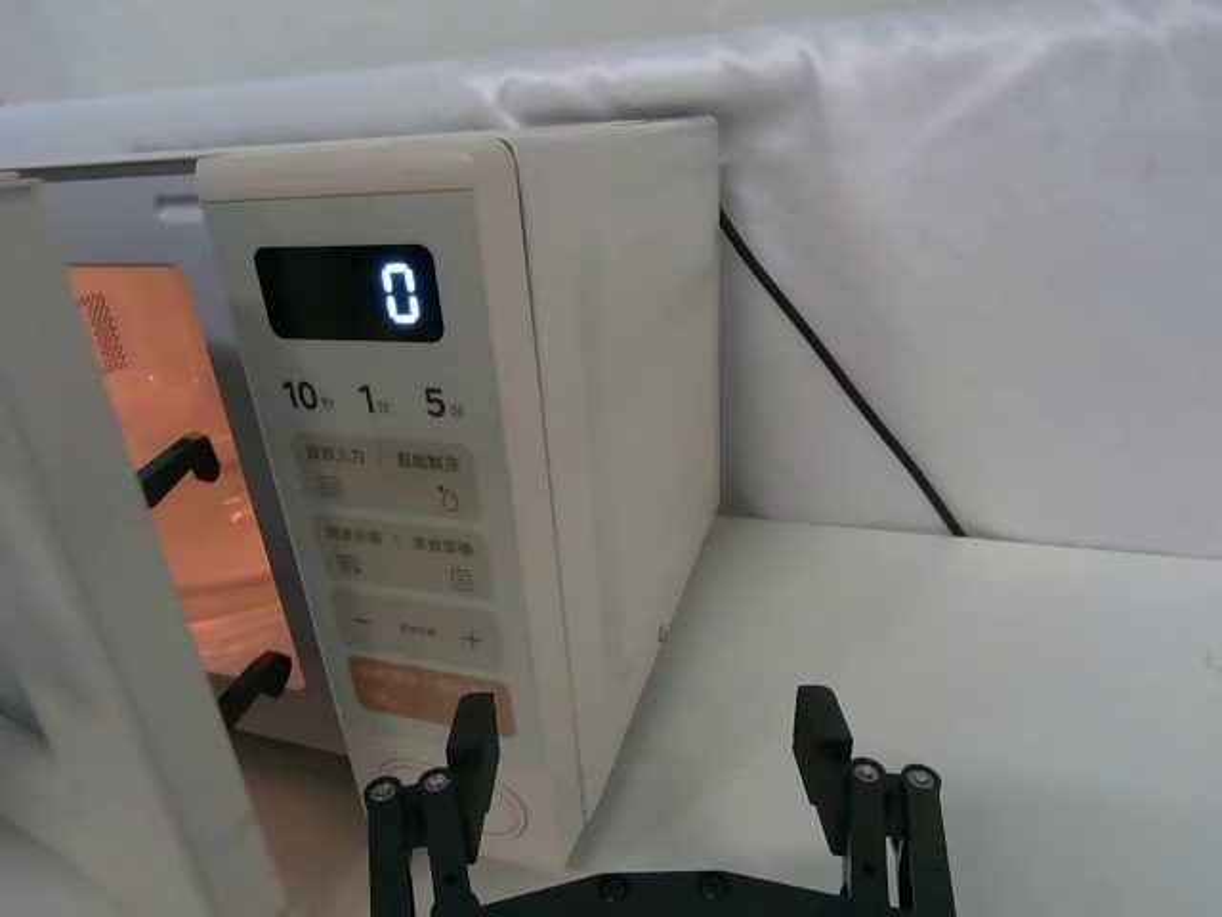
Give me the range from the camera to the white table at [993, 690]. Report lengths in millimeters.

359 millimeters.

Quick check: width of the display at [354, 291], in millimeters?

24 millimeters.

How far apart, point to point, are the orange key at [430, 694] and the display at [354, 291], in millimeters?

130 millimeters.

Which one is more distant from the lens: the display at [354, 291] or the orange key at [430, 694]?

The orange key.

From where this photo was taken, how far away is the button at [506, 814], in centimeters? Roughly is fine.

26 centimeters.

